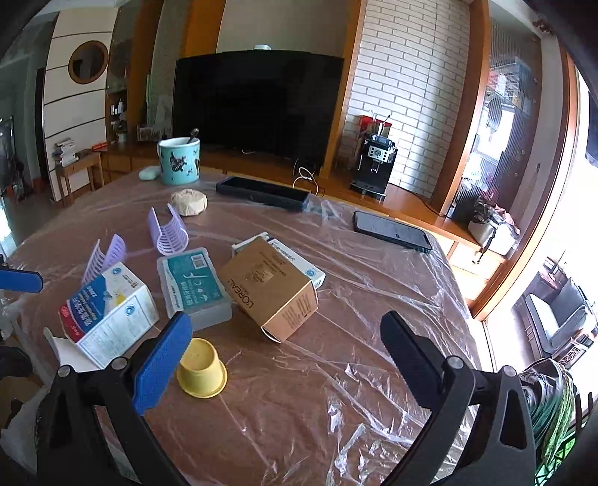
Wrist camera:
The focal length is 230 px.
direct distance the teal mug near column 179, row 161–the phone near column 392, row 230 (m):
0.395
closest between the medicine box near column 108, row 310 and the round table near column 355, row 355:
medicine box
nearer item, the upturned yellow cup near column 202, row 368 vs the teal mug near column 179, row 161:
upturned yellow cup
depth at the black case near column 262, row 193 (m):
0.361
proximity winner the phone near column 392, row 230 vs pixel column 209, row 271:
pixel column 209, row 271
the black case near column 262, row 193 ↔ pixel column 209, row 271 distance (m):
0.198
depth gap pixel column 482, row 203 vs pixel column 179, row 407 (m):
0.934
